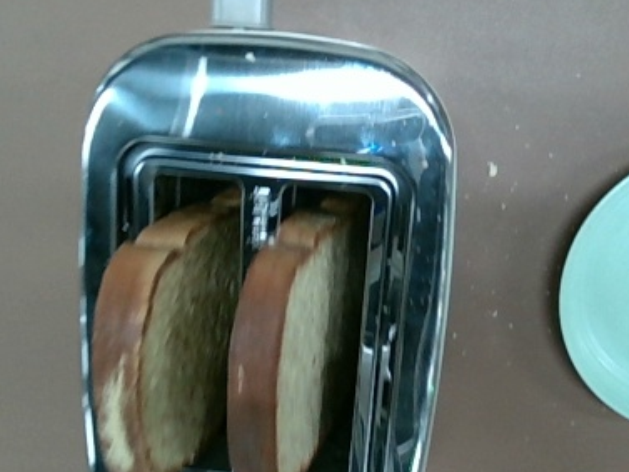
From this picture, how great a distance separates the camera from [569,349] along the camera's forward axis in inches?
16.33

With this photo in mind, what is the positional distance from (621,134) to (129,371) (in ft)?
1.108

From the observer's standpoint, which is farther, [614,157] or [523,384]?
[523,384]

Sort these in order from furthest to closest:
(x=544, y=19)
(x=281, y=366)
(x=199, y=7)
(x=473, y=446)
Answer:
(x=473, y=446) → (x=199, y=7) → (x=544, y=19) → (x=281, y=366)

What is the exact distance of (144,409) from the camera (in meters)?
0.236

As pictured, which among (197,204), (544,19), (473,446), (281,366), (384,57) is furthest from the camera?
(473,446)

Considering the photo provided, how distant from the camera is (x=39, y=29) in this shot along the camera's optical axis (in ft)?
1.453

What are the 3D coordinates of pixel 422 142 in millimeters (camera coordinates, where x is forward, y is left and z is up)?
(247, -42, 36)

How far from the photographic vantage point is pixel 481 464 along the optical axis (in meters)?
0.465

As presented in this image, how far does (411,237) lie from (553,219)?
0.208 metres

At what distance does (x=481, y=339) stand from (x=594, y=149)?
150 mm

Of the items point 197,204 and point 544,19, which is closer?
point 197,204

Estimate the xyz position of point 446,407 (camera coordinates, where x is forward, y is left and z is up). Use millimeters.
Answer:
(460, -96, -125)

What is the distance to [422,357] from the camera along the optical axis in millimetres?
266

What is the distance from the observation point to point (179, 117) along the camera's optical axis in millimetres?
254

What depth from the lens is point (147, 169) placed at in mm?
262

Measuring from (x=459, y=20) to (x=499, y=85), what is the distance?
48 mm

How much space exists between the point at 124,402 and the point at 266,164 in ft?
0.334

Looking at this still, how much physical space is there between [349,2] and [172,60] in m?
0.197

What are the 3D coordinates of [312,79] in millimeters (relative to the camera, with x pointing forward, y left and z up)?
(246, 0, 59)

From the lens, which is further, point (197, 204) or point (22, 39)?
point (22, 39)

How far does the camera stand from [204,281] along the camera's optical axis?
277mm

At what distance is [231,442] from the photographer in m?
0.231
